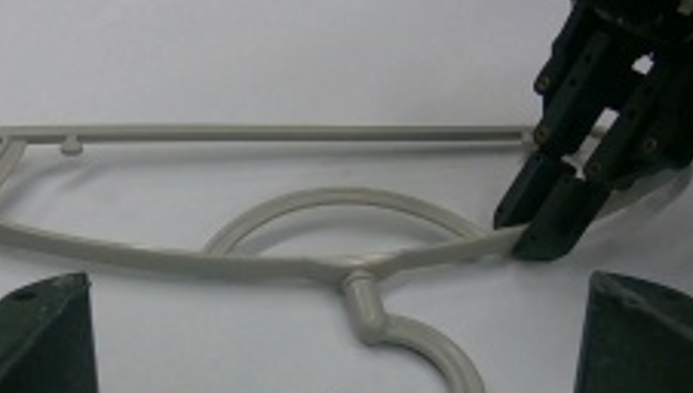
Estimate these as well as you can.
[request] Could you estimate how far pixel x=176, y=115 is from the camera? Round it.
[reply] ~36 cm
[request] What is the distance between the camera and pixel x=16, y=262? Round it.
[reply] ~26 cm
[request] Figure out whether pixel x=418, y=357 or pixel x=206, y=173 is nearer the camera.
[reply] pixel x=418, y=357
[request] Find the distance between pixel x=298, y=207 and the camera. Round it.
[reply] ~30 cm
